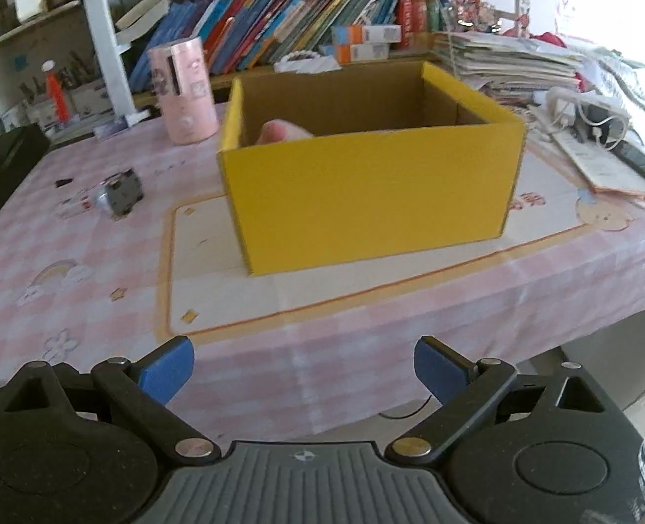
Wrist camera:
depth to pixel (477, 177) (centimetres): 28.1
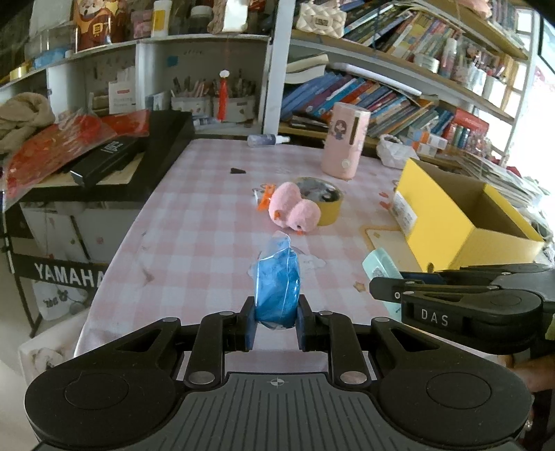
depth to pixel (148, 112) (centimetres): 60.7
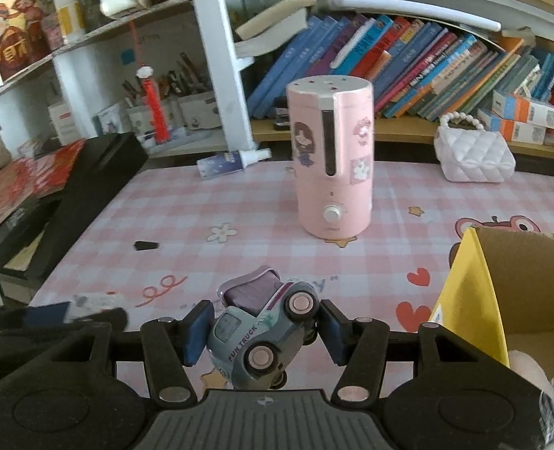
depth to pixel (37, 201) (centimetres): 39.8
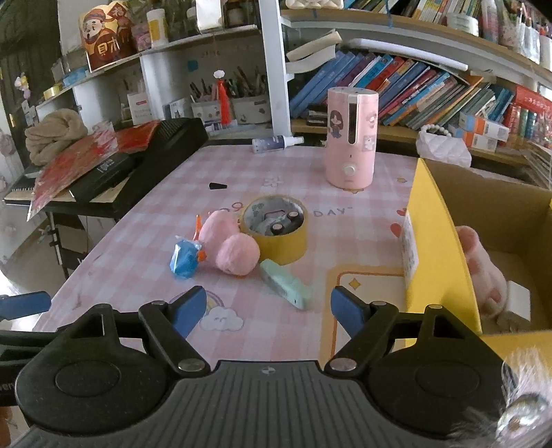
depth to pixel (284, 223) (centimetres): 29.7
